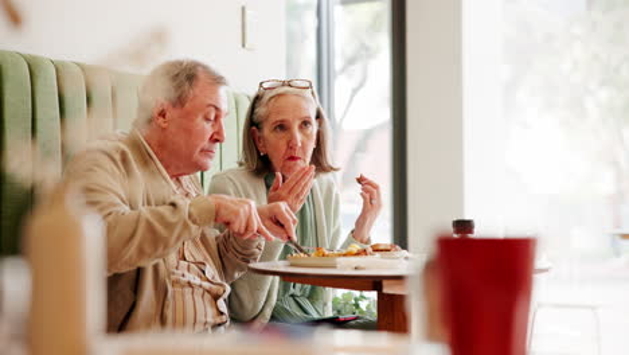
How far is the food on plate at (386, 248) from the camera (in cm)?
232.5
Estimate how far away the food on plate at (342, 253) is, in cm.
223.2
